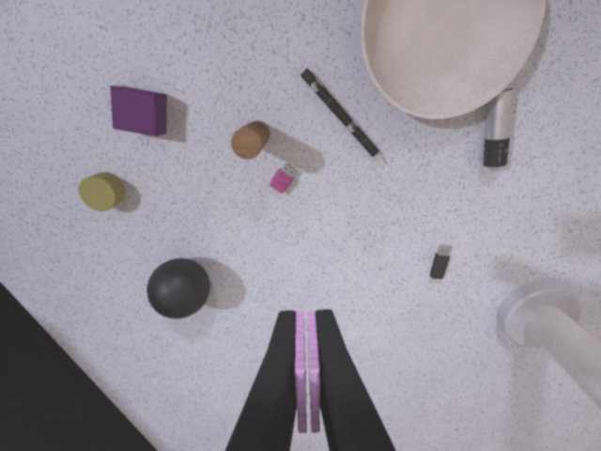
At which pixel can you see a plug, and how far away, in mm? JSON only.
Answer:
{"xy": [283, 178], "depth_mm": 324}

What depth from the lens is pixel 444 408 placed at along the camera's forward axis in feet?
1.544

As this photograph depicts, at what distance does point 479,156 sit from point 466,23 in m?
0.124

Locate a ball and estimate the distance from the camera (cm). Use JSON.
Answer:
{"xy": [178, 288], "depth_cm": 31.9}

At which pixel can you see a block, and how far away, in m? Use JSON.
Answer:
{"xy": [138, 111], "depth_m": 0.285}

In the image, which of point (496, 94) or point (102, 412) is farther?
point (102, 412)

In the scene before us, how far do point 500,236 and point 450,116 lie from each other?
166mm

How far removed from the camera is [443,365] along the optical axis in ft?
1.435

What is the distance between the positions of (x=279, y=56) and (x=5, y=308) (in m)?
0.576

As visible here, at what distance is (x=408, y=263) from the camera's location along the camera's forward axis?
374 millimetres

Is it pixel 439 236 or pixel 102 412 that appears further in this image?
pixel 102 412

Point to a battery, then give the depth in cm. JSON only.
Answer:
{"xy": [498, 129], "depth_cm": 29.5}

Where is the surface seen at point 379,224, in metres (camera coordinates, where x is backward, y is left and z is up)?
(-0.355, -0.090, 0.002)

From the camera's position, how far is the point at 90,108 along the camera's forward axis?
0.309 meters

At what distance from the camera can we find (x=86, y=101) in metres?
0.306

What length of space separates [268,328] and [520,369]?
0.359 metres

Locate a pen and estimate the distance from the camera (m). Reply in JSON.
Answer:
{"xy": [341, 114], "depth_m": 0.300}

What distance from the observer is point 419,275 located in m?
0.381

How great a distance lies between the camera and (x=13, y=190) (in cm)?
34.2

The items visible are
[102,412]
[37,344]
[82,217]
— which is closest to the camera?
[82,217]

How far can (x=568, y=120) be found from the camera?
310 millimetres

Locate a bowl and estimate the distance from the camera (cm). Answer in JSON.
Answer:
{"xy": [447, 51], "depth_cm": 28.4}

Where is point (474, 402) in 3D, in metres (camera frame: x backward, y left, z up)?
(-0.465, -0.259, -0.263)
